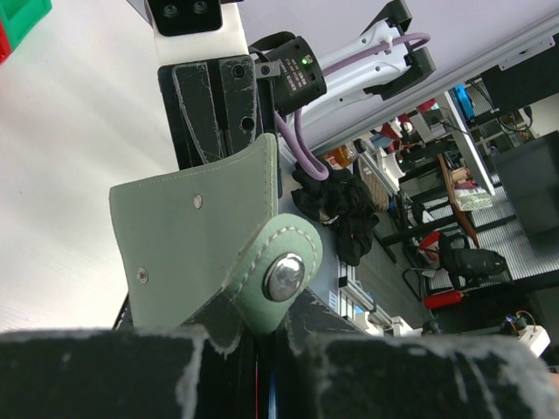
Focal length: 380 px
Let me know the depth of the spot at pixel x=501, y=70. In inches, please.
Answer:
37.7 inches
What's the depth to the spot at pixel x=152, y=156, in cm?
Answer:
62.1 centimeters
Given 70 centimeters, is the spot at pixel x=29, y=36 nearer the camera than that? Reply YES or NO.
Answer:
YES
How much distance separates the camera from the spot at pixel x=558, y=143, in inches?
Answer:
161.4 inches
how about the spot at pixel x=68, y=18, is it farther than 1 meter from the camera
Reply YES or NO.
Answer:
NO
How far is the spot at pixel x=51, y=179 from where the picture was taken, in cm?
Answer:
46.7 centimeters
